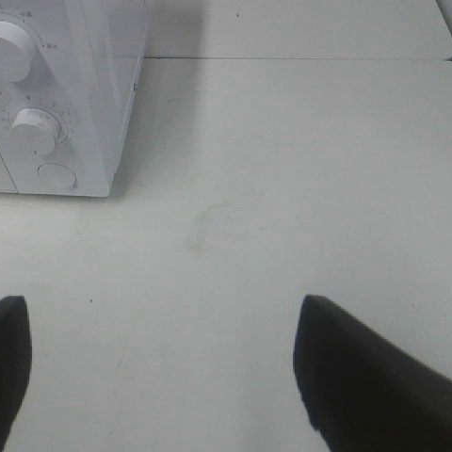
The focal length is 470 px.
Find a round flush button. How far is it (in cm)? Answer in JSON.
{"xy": [56, 174], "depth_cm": 43.6}
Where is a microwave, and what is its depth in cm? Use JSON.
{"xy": [6, 96], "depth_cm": 36.7}
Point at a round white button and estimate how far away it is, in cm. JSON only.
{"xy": [6, 49], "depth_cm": 31.7}
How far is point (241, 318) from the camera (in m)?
0.383
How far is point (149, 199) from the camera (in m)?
0.467
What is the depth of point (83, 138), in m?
0.396
